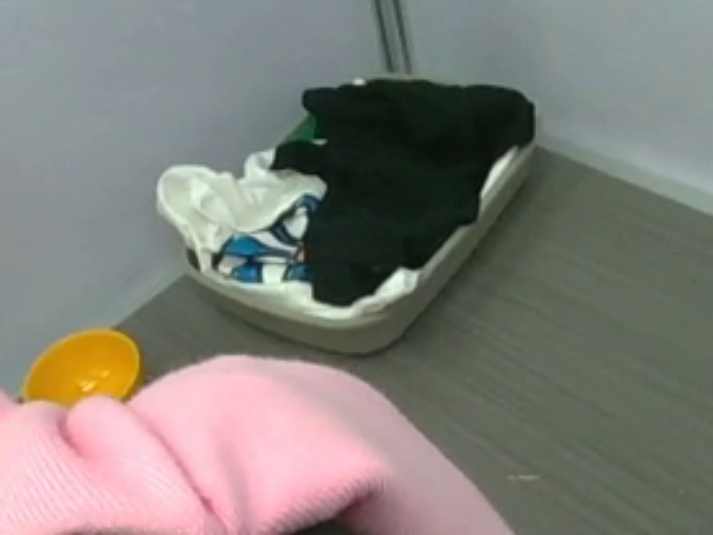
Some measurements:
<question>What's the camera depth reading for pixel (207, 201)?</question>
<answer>About 941 mm from the camera.</answer>
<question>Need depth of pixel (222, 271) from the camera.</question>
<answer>I'd say 941 mm.</answer>
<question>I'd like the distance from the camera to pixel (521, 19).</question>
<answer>1040 mm from the camera.</answer>
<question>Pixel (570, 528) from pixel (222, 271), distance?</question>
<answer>My estimate is 389 mm.</answer>
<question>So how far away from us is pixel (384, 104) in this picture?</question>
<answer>Close to 1021 mm.</answer>
